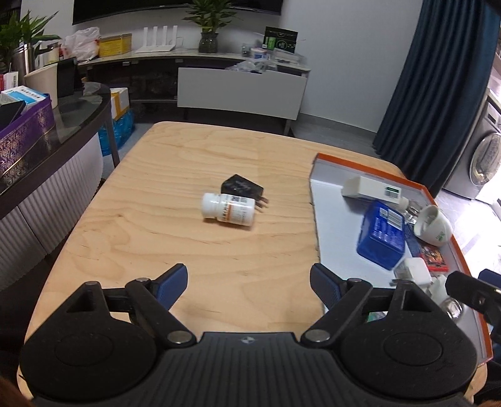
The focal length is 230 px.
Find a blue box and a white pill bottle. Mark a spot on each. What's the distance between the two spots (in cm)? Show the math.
Blue box: pixel (381, 239), depth ≈ 24.5 cm
White pill bottle: pixel (227, 208), depth ≈ 25.4 cm
Offset in the image plane ≈ 18.6 cm
Depth offset = 25.4 - 24.5 = 0.9 cm
Straight-line distance = √(offset in the image plane² + depth offset²) = √(18.6² + 0.9²) = 18.6 cm
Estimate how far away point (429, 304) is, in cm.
6.6
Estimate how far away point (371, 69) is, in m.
1.20
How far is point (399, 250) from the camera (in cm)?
23.7
